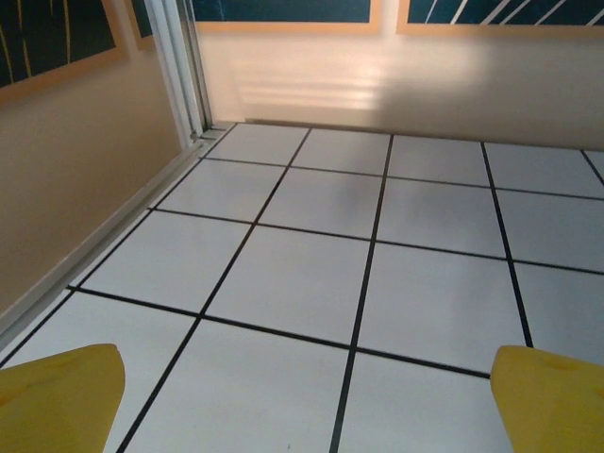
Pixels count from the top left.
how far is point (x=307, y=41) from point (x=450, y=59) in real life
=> ~16.6 centimeters
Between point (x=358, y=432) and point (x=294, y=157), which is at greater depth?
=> point (x=294, y=157)
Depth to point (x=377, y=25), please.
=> ~41.3 centimeters
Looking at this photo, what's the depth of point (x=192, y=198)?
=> ~35.5 centimeters
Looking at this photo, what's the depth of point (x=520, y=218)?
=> ~30.9 centimeters
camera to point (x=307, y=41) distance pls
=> ~44.2 centimeters
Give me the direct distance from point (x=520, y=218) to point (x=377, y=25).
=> ~26.1 centimeters
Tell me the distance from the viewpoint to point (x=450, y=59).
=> ~41.2 centimeters
